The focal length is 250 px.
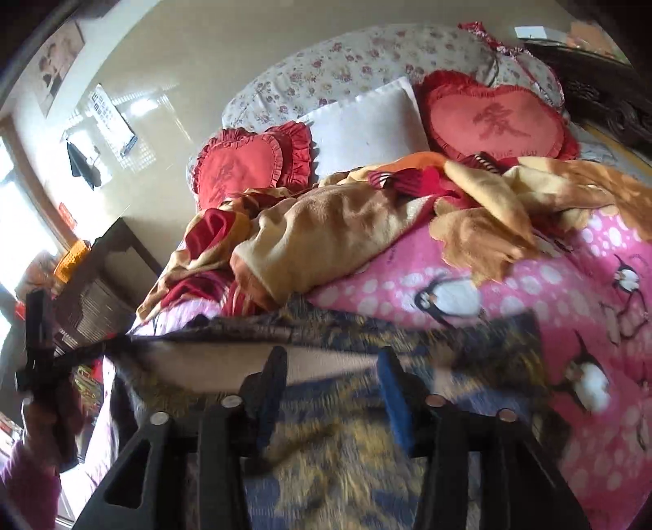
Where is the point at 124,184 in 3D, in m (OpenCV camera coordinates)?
(-1.236, -0.635, 1.047)

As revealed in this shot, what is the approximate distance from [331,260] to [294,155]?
1.337 ft

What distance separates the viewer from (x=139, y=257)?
1.445 m

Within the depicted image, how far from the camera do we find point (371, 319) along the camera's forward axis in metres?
0.172

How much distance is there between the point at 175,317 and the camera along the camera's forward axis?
29.5 cm

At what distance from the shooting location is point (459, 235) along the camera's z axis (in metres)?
0.194

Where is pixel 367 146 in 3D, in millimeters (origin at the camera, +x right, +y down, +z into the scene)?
(84, -302, 470)

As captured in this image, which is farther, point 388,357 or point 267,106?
point 267,106

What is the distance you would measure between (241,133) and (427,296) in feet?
2.408

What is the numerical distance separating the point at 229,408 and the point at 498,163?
1.346ft

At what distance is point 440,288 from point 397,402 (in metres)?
0.112

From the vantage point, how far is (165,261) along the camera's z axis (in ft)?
4.982

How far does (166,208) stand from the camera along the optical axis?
1202mm

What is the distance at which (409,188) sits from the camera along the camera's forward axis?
25.0 centimetres

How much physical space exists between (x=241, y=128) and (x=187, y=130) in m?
0.524

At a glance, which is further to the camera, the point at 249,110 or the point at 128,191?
the point at 128,191

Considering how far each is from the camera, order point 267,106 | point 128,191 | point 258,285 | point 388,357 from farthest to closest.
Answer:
point 128,191 → point 267,106 → point 258,285 → point 388,357

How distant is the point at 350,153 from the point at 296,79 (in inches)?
12.75

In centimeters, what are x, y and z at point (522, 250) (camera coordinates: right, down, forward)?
(13.9, -2.8, 13.9)

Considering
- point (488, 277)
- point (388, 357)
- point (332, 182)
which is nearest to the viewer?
point (388, 357)

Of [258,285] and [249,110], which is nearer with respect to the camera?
[258,285]

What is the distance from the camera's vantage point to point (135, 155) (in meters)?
0.926

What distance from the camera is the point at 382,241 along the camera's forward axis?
0.229 m
